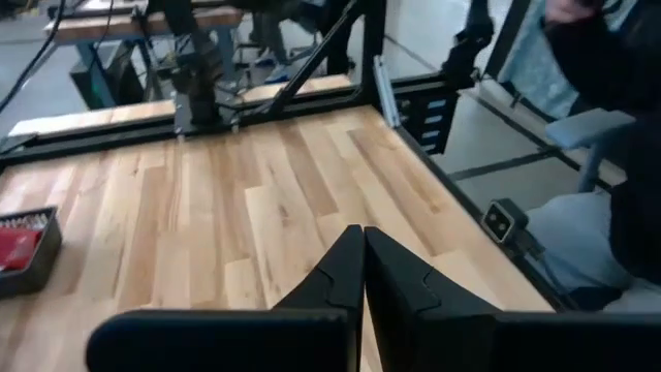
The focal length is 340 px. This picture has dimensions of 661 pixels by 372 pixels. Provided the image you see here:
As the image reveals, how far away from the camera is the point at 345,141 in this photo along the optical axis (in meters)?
0.663

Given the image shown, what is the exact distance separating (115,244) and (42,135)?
36.5 centimetres

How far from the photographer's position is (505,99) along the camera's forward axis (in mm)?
2654

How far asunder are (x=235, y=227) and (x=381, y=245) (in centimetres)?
43.1

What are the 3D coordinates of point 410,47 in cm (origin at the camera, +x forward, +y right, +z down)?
(342.3, 80.2, -145.5)

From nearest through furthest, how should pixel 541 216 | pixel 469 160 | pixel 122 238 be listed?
pixel 122 238 < pixel 541 216 < pixel 469 160

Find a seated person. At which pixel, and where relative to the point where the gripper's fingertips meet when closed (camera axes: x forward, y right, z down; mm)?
(642, 196), offset (530, 590, -3)

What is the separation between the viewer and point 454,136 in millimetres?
2260

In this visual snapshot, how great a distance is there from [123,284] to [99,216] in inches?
5.98

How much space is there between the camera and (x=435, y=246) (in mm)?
459

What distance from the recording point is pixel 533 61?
93.06 inches

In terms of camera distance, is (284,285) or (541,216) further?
(541,216)

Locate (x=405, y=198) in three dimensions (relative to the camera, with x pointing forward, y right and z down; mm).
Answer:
(534, 116, 16)

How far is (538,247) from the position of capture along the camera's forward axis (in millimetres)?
411

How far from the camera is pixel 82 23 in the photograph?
130.2 centimetres

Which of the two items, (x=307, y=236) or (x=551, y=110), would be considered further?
(x=551, y=110)

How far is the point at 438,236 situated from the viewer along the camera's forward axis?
474 millimetres

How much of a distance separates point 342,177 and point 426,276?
1.662ft
